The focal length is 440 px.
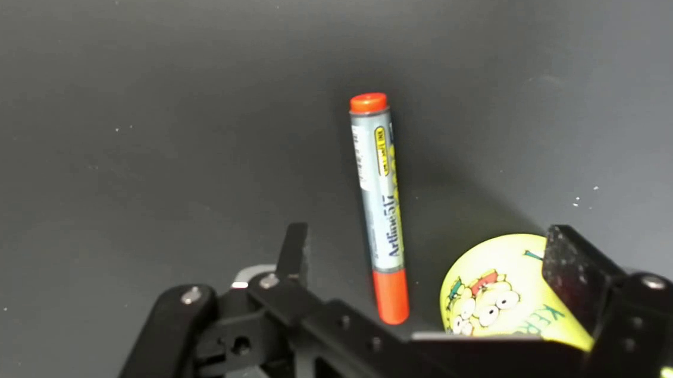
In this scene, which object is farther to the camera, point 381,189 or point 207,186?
point 207,186

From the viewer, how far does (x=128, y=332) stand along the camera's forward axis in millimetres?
281

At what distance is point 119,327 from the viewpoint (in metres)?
0.280

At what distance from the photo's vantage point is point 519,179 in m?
0.227

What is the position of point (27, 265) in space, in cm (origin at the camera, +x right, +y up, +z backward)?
(-18.5, -4.6, -26.6)

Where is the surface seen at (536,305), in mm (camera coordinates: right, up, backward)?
(86, -50, -185)

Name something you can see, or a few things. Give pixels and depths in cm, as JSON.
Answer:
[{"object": "yellow cup", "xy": [494, 301], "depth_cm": 20.0}, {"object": "pen", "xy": [384, 205], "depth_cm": 21.8}]

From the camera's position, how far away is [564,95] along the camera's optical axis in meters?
0.210

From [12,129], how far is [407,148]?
20.7cm

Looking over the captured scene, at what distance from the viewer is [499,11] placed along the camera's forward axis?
0.198 metres

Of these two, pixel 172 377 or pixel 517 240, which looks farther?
pixel 517 240

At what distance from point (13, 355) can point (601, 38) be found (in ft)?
1.287

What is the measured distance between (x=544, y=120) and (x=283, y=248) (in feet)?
0.507

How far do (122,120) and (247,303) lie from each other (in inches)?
6.25

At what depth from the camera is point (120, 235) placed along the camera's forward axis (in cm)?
25.5

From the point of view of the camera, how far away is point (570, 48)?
0.202 m

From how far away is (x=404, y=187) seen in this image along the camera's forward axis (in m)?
0.233

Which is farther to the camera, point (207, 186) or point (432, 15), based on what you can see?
point (207, 186)
